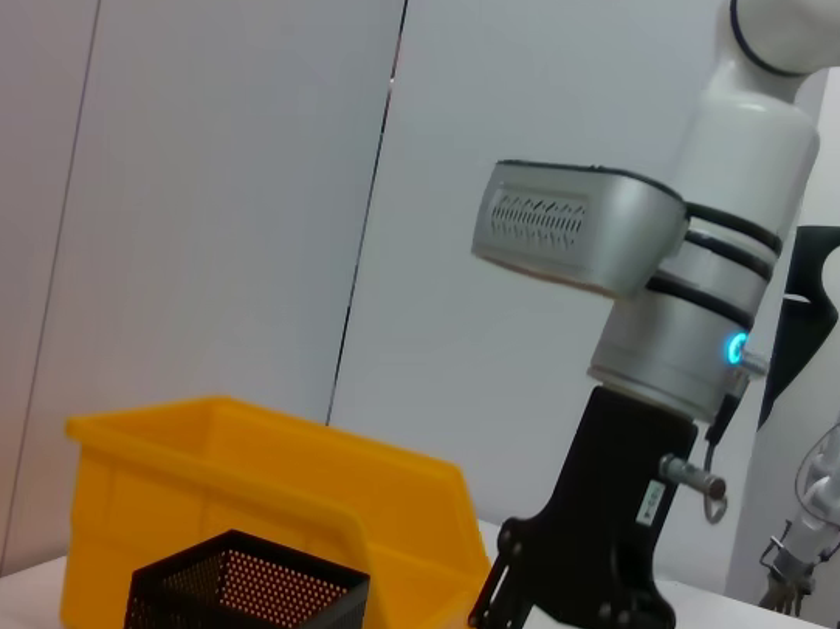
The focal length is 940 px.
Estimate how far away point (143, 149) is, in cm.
63.5
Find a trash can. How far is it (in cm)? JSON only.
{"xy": [245, 484], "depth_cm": 47.2}
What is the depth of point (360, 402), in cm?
94.2
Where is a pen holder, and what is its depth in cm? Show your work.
Location: (245, 584)
Edge pixels: (130, 580), (369, 580)
Apparent span = 369 - 130 = 239 px
Actual span ~ 9.8 cm
Depth = focal length * actual span / apparent span = 940 * 9.8 / 239 = 38.5 cm
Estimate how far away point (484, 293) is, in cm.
90.0
